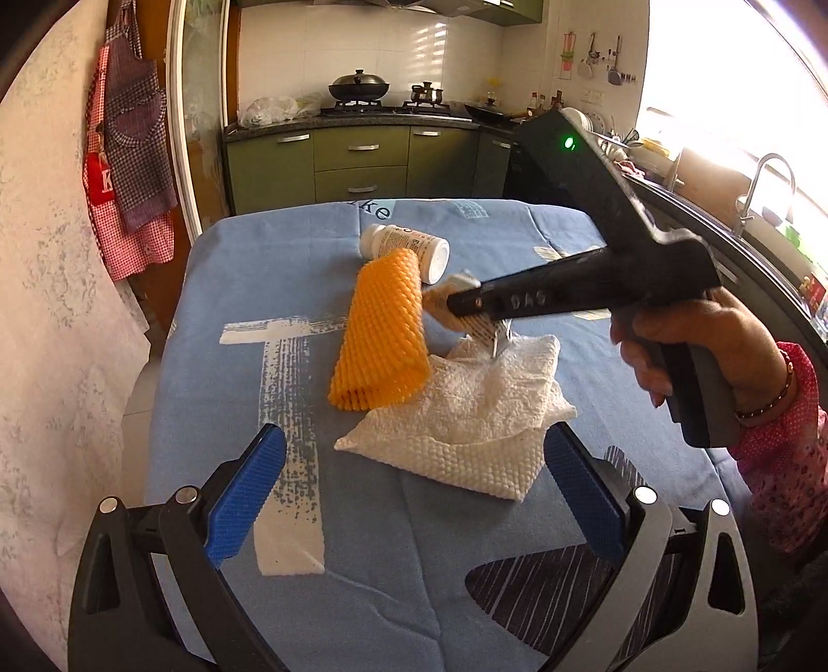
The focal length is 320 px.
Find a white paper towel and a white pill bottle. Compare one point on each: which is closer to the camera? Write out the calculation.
White paper towel: pixel (466, 414), depth: about 19.8 cm
White pill bottle: pixel (414, 248), depth: about 29.1 cm
Compare the depths: 19.8 < 29.1
Answer: white paper towel
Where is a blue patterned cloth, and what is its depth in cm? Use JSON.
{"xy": [363, 595], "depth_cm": 12.1}
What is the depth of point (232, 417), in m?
0.19
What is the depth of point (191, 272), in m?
0.31
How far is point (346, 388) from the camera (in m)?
0.19
